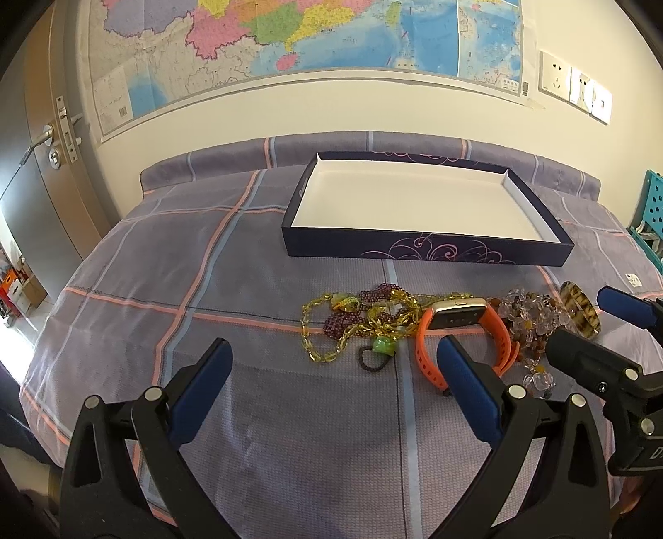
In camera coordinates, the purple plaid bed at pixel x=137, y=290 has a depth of 20.1 centimetres.
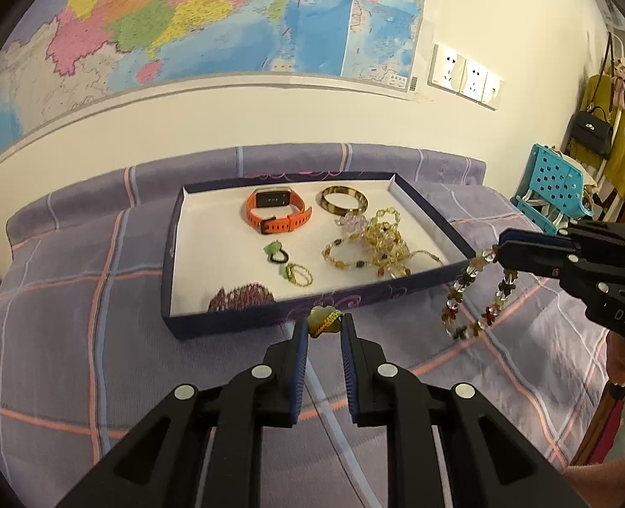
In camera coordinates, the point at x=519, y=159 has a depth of 58.7 centimetres.
